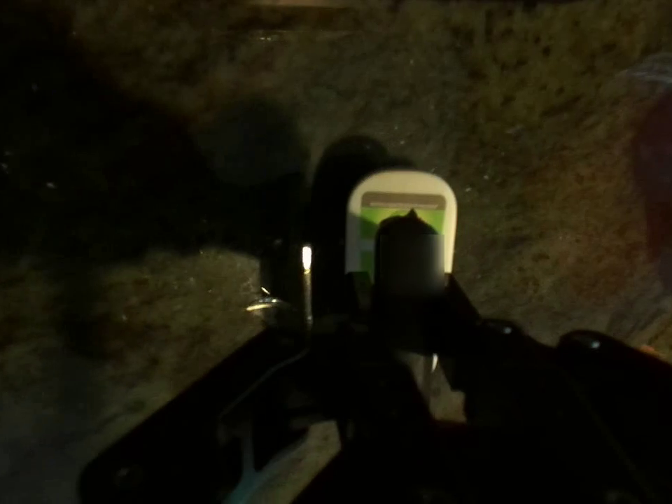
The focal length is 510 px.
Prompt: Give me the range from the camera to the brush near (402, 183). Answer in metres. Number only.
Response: 0.171

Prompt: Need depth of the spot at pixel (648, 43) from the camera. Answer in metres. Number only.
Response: 0.246

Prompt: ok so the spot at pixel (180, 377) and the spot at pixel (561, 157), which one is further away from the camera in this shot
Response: spot at pixel (561, 157)

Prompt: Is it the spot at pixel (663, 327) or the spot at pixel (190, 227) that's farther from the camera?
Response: spot at pixel (663, 327)

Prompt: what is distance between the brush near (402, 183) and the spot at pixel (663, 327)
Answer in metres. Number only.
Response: 0.231

